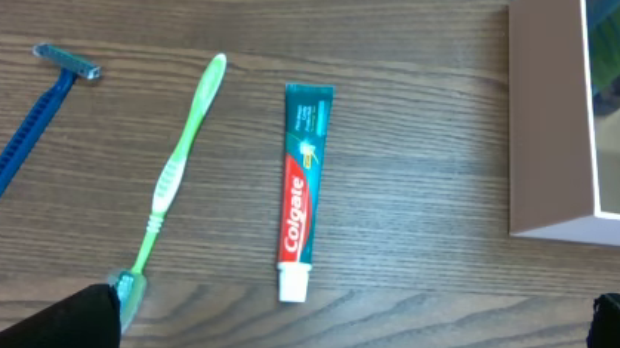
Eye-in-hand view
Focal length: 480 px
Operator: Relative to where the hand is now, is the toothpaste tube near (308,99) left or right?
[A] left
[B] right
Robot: A
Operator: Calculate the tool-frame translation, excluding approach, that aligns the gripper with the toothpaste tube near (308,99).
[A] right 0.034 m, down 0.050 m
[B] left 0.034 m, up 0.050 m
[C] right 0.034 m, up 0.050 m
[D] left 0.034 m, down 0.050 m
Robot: D
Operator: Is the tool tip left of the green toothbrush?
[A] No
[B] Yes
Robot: A
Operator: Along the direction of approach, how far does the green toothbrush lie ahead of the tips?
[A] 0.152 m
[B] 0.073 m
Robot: A
